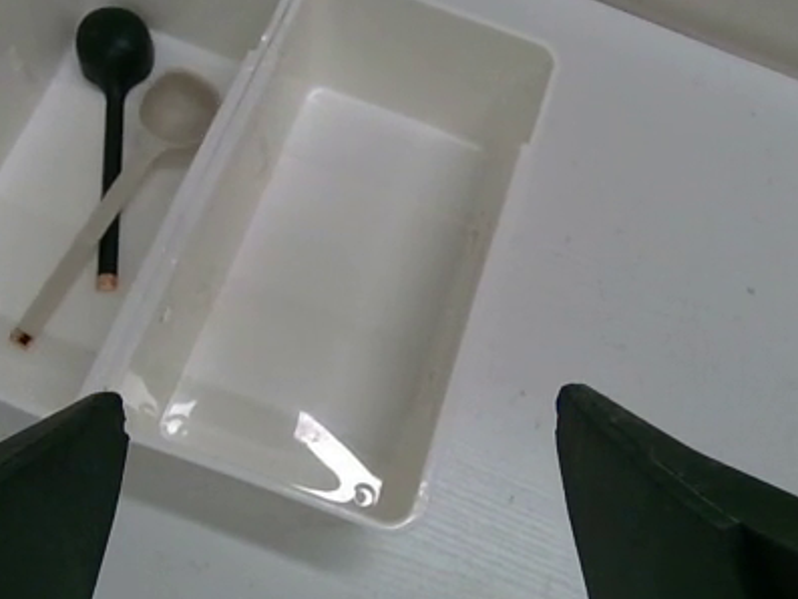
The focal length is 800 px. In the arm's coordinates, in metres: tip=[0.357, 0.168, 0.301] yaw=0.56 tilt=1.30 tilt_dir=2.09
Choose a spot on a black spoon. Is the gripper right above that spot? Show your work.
Black spoon: pixel (113, 55)
Where the gripper would land: (293, 563)
Error right in the image ≈ -0.113 m
Error up in the image ≈ 0.277 m
Image right, in the arm's axes = (cos(yaw), sin(yaw)) = (cos(0.56), sin(0.56)) = (0.847, 0.531)
Image up, in the arm's axes = (-sin(yaw), cos(yaw)) = (-0.531, 0.847)
Move = error right × image right + error up × image up = -0.113 × (0.847, 0.531) + 0.277 × (-0.531, 0.847) = (-0.243, 0.175) m
New position = tip + move = (0.357, 0.168) + (-0.243, 0.175) = (0.114, 0.343) m
Length of the move = √((-0.243)² + 0.175²) = 0.299 m
Lined up (within 0.02 m)? 0.299 ≥ 0.02, so no
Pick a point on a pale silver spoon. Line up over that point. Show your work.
Pale silver spoon: pixel (177, 115)
Where the gripper would land: (293, 563)
Error right in the image ≈ -0.075 m
Error up in the image ≈ 0.246 m
Image right, in the arm's axes = (cos(yaw), sin(yaw)) = (cos(0.56), sin(0.56)) = (0.847, 0.531)
Image up, in the arm's axes = (-sin(yaw), cos(yaw)) = (-0.531, 0.847)
Move = error right × image right + error up × image up = -0.075 × (0.847, 0.531) + 0.246 × (-0.531, 0.847) = (-0.194, 0.169) m
New position = tip + move = (0.357, 0.168) + (-0.194, 0.169) = (0.163, 0.337) m
Length of the move = √((-0.194)² + 0.169²) = 0.257 m
Lined up before the move (within 0.02 m)? 0.257 ≥ 0.02, so no
